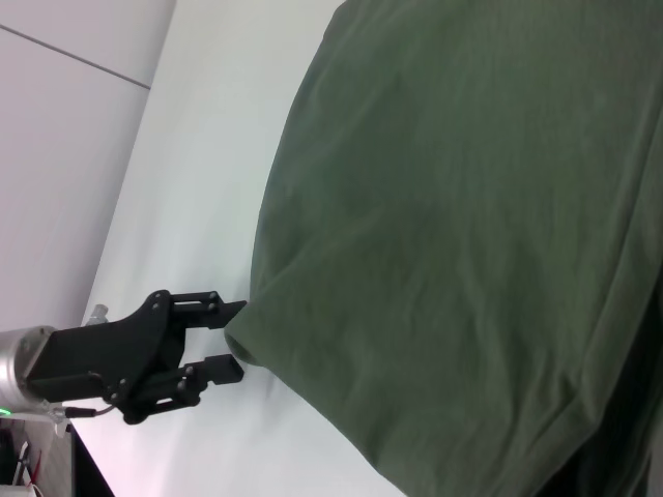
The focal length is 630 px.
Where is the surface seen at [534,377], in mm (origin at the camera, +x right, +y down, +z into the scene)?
(74, 48, 240)

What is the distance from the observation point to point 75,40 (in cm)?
73.3

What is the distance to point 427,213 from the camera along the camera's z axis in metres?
0.311

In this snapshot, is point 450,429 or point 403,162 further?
point 403,162

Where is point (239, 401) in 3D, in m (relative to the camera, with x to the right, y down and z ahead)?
(-0.066, 0.102, 0.425)

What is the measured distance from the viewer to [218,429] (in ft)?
1.440

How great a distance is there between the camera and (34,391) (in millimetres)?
418

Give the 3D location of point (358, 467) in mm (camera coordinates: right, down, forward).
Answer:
(11, 109, 318)

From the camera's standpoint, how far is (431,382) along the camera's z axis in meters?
0.281

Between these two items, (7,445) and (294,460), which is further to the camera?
(7,445)

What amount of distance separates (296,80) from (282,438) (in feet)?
0.849

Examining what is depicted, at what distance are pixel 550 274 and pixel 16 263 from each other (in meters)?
0.662

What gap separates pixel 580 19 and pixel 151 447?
44.2 centimetres

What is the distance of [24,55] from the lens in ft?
2.312

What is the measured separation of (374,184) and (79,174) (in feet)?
1.728

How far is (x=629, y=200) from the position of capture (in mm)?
229

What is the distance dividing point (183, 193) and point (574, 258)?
43.8cm

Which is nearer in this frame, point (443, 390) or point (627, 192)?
point (627, 192)

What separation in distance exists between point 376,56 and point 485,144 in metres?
0.116

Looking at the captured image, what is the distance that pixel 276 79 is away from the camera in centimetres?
50.1

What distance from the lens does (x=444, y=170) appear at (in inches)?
12.14

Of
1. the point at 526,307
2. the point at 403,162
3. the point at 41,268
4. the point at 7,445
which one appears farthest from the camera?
the point at 7,445

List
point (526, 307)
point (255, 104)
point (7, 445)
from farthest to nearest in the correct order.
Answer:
point (7, 445) > point (255, 104) > point (526, 307)
